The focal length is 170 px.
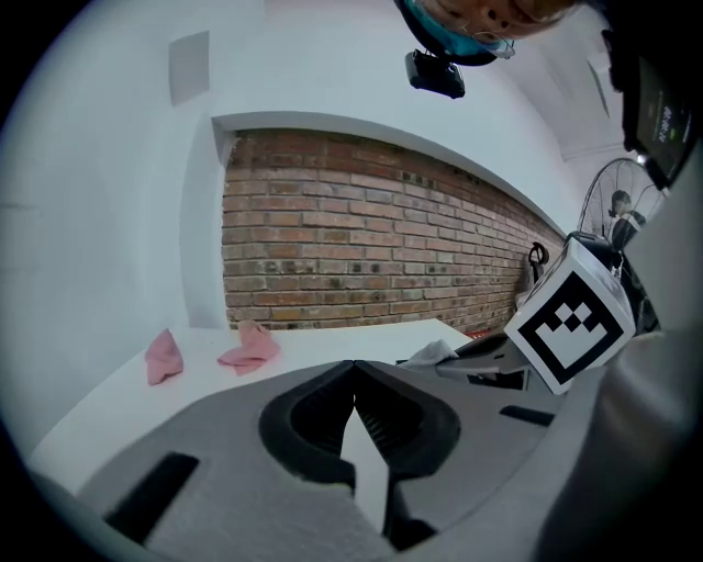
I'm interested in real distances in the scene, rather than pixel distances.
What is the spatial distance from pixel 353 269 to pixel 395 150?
0.573m

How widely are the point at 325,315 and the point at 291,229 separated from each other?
13.91 inches

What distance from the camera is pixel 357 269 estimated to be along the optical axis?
2.140 ft

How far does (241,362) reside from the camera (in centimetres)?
24.6

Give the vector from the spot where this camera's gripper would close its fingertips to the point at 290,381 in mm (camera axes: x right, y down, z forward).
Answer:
(-40, 0, -34)

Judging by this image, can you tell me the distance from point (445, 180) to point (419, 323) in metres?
0.728

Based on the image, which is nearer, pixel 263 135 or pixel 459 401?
pixel 459 401

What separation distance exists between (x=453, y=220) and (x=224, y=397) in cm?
96.5

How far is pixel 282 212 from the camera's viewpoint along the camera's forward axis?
554mm

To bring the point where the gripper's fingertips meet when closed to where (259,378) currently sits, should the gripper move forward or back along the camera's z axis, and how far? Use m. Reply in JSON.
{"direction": "forward", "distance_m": 0.121}

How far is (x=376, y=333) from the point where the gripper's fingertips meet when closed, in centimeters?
32.5

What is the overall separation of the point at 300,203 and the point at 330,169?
7.14 inches

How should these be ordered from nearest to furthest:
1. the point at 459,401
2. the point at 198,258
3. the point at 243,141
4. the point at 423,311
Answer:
the point at 459,401 → the point at 198,258 → the point at 243,141 → the point at 423,311

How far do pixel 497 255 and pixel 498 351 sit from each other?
1.125m

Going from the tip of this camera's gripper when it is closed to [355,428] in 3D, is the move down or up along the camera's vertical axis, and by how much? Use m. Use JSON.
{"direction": "down", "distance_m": 0.129}

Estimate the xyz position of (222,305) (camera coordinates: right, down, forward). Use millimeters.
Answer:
(-486, 97, 529)

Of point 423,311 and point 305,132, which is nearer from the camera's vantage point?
point 305,132

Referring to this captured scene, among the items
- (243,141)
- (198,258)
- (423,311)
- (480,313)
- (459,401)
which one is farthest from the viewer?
(480,313)

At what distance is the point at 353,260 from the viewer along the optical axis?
2.111 ft

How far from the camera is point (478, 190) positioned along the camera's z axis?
0.766 metres

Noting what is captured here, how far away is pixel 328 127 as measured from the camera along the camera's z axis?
1.552ft

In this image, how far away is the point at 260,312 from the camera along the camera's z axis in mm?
582

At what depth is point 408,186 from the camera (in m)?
0.657

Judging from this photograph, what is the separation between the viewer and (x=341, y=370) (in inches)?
3.64

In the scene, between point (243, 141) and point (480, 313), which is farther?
point (480, 313)

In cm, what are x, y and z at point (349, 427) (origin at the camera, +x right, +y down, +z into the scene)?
(-0.2, 18.2, 16.4)

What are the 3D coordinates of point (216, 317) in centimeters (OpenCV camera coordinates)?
(-48.3, 13.6, 49.2)
